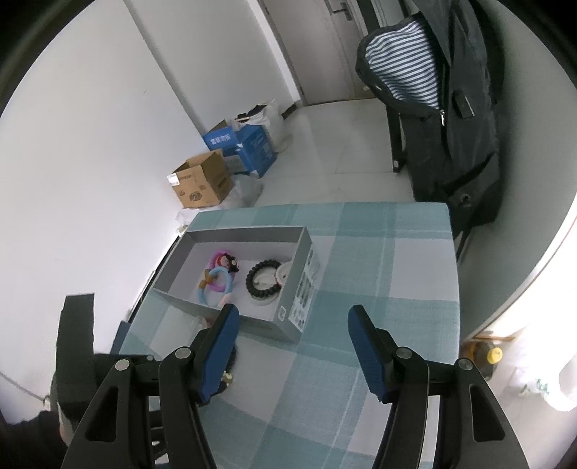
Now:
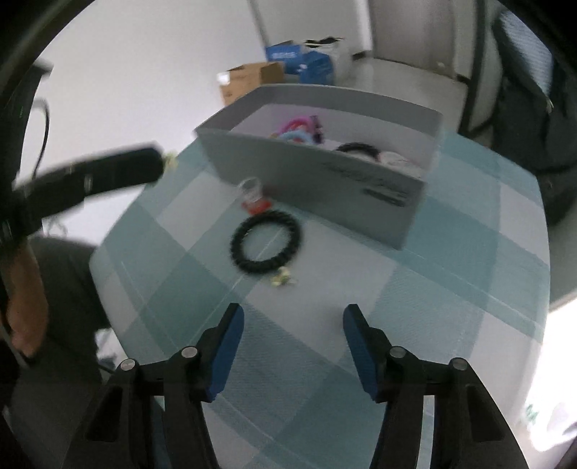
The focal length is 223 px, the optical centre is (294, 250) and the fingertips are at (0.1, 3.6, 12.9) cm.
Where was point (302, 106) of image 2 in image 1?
[219, 242]
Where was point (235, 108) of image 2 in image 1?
[171, 263]
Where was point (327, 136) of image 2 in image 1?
[244, 260]
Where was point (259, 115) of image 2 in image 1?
[193, 254]
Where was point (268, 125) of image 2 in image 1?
[202, 259]
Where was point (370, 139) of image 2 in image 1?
[272, 254]
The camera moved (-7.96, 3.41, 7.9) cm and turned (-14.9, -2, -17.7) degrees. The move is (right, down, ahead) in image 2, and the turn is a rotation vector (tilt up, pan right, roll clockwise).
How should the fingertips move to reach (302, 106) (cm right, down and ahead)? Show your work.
In image 1: (219, 242)
Lens distortion: too large to triangulate
Depth ≈ 18.9 cm
Right of the camera ≈ 0.8 cm
Down from the camera ≈ -14.4 cm
Offset = (right, down, depth) − fingertips = (0.8, -14.4, 18.9) − (0.1, 3.6, 12.9) = (0.7, -18.0, 6.0) cm
Would the fingertips close on that exact spot? no
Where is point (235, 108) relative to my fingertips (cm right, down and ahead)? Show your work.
In image 1: (171, 263)
Lens distortion: too large to triangulate
Depth ≈ 17.8 cm
Right of the camera ≈ -5.7 cm
Down from the camera ≈ -13.7 cm
Offset = (right, down, depth) − fingertips = (-5.7, -13.7, 17.8) − (0.1, 3.6, 12.9) = (-5.8, -17.3, 4.9) cm
Would the fingertips close on that exact spot? no
